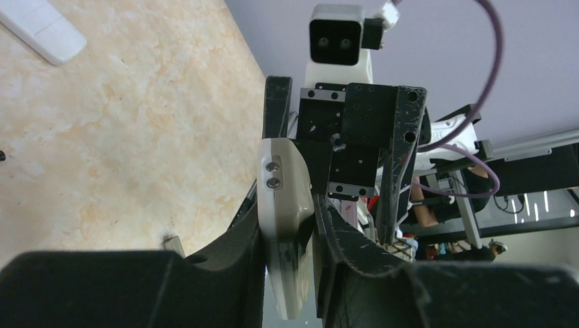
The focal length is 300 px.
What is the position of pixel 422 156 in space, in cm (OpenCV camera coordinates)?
(20.7, -1.3, 47.6)

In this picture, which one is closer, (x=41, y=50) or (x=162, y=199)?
(x=41, y=50)

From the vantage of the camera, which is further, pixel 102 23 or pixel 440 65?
pixel 440 65

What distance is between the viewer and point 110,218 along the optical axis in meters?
0.344

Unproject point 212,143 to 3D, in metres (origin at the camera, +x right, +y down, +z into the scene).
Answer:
(-0.148, -0.037, 0.536)

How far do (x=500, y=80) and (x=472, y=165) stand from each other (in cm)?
35.1

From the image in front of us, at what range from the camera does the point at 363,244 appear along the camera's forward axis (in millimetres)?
93

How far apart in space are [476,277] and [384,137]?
0.213 m

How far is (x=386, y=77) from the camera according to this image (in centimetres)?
75.9

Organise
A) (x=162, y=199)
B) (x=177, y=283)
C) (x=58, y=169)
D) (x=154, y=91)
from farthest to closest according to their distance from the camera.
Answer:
(x=154, y=91)
(x=162, y=199)
(x=58, y=169)
(x=177, y=283)

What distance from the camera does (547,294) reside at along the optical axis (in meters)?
0.033

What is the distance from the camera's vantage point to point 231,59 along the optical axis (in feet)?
2.158

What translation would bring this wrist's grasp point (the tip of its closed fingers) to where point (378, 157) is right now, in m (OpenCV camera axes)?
(0.072, -0.025, 0.103)

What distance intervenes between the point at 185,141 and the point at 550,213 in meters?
5.243

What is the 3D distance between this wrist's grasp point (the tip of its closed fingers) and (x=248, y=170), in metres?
0.470

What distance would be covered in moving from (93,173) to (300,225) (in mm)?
331

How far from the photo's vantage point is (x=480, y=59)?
683 millimetres

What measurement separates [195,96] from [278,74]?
35.7cm

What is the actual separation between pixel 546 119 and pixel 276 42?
2.321 feet

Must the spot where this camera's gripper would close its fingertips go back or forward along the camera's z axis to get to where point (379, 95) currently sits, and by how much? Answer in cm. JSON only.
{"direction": "forward", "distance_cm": 8.5}

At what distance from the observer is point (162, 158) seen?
0.430 m

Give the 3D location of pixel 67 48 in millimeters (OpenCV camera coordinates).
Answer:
(-259, -132, 332)

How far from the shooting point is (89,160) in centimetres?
33.9

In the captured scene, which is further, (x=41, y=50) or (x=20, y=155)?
(x=41, y=50)

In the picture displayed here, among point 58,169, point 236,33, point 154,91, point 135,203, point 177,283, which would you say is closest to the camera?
point 177,283

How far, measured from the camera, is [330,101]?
0.254m

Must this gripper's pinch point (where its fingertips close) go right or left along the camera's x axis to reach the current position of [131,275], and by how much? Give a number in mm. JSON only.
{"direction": "left", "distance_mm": 18}
